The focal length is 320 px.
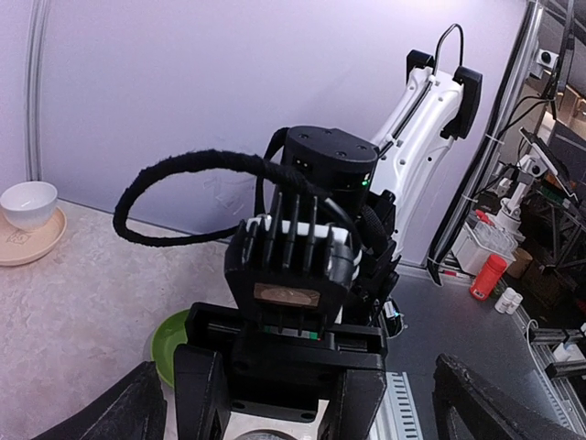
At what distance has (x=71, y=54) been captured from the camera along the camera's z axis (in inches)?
20.43

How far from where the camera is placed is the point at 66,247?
1.576 ft

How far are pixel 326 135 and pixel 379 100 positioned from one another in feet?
1.459

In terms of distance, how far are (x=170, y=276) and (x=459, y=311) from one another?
1.936ft

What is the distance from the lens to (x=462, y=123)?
0.365 meters

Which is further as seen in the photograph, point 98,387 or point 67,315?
point 67,315

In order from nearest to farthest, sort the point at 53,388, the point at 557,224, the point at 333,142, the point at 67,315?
the point at 333,142, the point at 53,388, the point at 67,315, the point at 557,224

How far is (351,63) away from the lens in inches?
21.57

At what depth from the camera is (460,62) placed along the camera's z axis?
528 millimetres

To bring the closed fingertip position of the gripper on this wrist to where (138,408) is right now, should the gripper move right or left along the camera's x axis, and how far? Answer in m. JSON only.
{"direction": "left", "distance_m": 0.047}

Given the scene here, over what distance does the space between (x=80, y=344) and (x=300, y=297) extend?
40.3cm

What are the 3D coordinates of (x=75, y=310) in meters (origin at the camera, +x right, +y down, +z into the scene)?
(-0.316, 0.130, 0.382)

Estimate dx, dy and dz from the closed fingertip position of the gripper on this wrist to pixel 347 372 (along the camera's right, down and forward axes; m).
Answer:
(0.021, 0.013, 0.031)

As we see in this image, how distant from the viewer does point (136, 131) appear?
1.999 ft

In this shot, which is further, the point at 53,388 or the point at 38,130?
the point at 38,130

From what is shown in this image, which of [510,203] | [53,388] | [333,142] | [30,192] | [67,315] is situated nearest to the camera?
[333,142]

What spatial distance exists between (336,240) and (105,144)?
2.321 ft

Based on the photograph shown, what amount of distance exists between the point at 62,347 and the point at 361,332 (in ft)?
1.291

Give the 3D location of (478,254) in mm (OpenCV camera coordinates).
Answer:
(475, 87, 739)

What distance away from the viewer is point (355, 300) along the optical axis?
498 mm

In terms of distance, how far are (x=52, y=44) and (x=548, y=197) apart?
13.885 ft

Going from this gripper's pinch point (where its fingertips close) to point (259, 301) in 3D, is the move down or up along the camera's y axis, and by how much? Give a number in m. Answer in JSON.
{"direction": "up", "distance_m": 0.026}

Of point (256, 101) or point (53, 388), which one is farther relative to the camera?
point (256, 101)

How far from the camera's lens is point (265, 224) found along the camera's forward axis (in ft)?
0.282

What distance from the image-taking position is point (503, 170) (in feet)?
2.044

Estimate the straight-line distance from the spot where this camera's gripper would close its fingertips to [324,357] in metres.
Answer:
0.041

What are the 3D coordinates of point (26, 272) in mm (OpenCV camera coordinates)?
(-437, 85, 396)
